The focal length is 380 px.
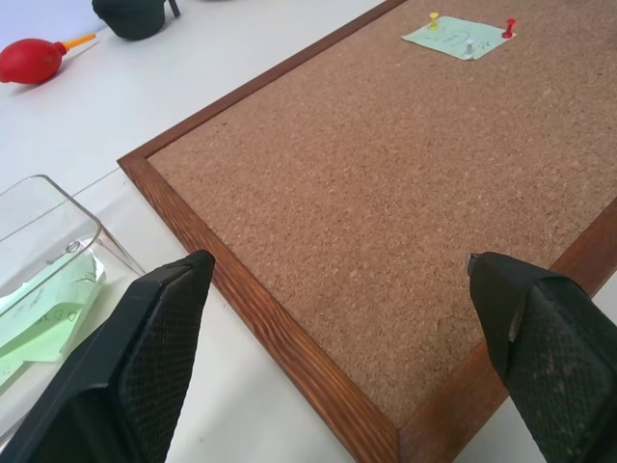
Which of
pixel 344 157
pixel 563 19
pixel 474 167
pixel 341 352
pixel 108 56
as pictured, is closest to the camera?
pixel 341 352

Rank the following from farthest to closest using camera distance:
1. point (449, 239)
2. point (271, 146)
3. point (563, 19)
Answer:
point (563, 19), point (271, 146), point (449, 239)

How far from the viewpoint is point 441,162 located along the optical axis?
0.709 ft

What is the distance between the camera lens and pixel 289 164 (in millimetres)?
246

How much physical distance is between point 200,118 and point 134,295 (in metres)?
0.267

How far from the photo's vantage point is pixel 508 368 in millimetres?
81

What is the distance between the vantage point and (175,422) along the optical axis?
3.04 inches

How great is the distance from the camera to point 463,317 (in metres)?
0.155

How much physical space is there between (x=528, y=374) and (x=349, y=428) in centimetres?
8.3

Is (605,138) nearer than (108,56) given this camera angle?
Yes

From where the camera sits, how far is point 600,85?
8.99 inches

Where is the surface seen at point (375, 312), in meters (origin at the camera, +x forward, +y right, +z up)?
(0.166, 0.029, -0.034)

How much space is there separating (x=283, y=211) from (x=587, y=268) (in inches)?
5.82

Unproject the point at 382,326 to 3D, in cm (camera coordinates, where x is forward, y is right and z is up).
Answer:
(16.1, 3.1, -3.9)

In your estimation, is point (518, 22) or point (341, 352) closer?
point (341, 352)

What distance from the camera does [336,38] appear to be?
353 mm

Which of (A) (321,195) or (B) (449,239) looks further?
(A) (321,195)

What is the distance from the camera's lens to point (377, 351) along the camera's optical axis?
6.07 inches

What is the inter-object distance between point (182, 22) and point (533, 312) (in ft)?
1.935

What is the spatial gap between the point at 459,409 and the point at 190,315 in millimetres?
103

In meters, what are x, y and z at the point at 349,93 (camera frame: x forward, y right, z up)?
(0.287, 0.031, 0.108)

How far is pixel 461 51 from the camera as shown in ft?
0.950
